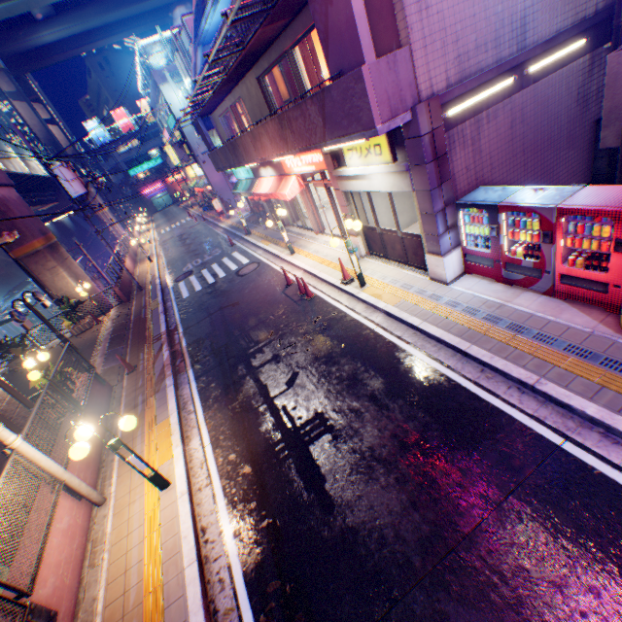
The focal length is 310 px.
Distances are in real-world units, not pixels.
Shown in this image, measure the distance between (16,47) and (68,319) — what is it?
4401 cm

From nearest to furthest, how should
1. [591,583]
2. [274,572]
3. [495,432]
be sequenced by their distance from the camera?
1. [591,583]
2. [274,572]
3. [495,432]

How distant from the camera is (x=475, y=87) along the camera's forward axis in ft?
22.9

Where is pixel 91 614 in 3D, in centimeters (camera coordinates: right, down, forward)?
(-355, 492, 504)

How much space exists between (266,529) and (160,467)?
3204 millimetres

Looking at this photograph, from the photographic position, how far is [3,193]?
1570 centimetres

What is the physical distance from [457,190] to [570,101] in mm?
4458

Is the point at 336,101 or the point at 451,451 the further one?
the point at 336,101

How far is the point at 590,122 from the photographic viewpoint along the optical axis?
916 centimetres

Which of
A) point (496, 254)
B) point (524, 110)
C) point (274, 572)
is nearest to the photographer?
point (274, 572)

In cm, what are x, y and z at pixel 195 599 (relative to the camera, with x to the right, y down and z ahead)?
(-173, 433, 467)

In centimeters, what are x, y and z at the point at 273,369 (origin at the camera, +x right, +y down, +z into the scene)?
(-106, 166, 877)

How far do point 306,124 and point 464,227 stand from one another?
5.01 m

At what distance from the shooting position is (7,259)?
157ft

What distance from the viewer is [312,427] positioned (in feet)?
21.9

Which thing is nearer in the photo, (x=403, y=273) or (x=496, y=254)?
(x=496, y=254)

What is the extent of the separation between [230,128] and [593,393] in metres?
21.1

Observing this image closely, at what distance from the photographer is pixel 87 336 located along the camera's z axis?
1625 centimetres

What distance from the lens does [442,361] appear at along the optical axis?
6.77 metres

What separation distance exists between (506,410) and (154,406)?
892 centimetres

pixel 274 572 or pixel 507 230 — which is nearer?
pixel 274 572

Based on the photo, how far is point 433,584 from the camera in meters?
3.98

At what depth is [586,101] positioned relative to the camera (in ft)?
28.8
